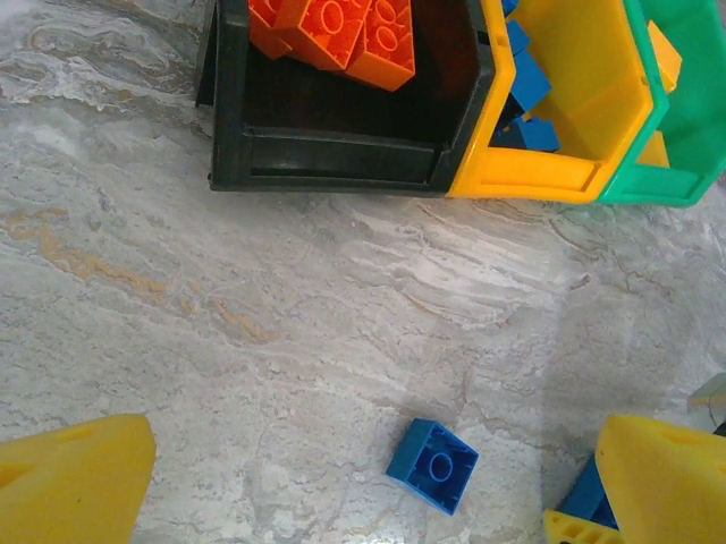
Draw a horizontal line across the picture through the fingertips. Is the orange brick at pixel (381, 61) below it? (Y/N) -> N
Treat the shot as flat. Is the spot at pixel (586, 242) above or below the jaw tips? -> above
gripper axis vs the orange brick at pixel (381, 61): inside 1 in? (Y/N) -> N
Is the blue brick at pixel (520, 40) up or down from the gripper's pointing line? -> up
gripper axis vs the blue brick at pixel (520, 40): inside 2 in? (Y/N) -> N
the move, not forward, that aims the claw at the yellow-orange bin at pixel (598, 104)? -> right by 5.5 in, up by 1.9 in
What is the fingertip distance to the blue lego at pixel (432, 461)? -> roughly 5.5 in
